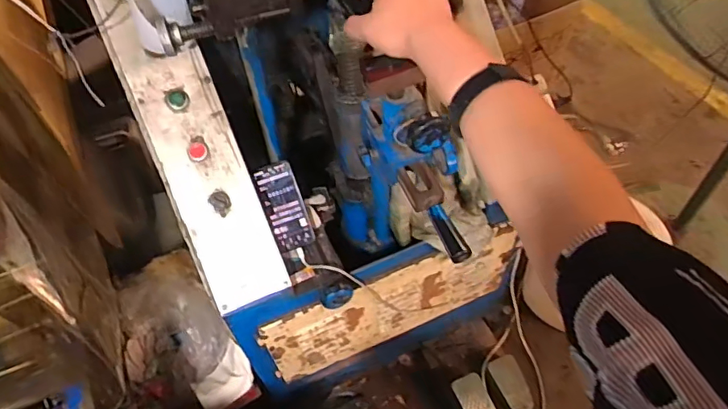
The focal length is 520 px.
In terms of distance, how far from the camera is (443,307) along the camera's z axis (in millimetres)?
1230

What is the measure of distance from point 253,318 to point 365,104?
42.5 centimetres

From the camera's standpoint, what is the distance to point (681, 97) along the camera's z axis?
2.012 meters

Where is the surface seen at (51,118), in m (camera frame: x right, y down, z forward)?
(-0.573, -0.158, 0.954)

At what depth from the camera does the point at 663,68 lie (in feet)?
7.057

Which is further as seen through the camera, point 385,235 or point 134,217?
point 134,217

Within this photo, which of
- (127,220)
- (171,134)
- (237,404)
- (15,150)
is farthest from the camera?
(127,220)

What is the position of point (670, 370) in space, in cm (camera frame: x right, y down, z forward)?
(15.7, 8.5, 26.5)

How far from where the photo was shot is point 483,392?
130.2cm

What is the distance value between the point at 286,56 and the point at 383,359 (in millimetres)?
864

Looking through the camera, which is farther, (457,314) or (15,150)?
(457,314)

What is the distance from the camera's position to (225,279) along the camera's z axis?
863mm

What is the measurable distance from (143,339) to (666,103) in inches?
78.69

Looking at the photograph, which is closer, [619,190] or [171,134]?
[619,190]

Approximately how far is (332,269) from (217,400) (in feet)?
1.246

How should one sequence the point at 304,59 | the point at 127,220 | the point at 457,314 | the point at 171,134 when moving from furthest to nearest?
the point at 457,314 > the point at 127,220 > the point at 304,59 > the point at 171,134

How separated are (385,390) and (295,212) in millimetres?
729

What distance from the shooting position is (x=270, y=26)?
40.37 inches

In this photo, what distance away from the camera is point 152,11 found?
2.532 feet

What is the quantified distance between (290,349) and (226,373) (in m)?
0.147

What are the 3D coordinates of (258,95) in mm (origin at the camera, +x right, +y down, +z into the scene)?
(-166, -171, 816)

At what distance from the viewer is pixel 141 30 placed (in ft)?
2.506

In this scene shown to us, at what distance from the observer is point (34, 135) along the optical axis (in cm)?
82.4
